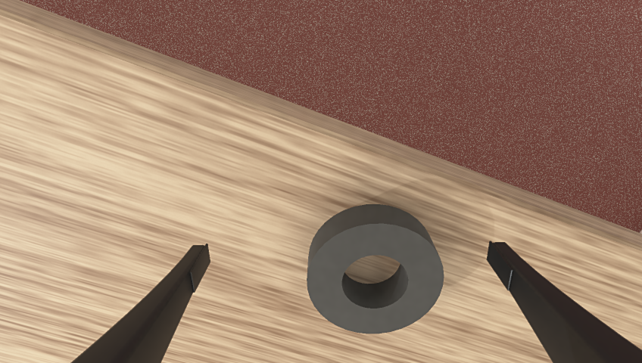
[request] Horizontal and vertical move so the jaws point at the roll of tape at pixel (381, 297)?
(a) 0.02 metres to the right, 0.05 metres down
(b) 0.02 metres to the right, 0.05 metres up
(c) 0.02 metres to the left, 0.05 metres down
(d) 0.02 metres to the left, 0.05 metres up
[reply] a
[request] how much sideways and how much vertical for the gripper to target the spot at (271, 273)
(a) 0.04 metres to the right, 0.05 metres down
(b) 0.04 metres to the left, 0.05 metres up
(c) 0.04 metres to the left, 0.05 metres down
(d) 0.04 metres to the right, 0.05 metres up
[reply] c
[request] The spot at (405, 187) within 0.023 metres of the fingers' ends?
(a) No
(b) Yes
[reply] a
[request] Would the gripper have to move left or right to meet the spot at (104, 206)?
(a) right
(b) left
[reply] b
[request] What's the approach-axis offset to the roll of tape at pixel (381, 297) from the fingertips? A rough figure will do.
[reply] 0.04 metres
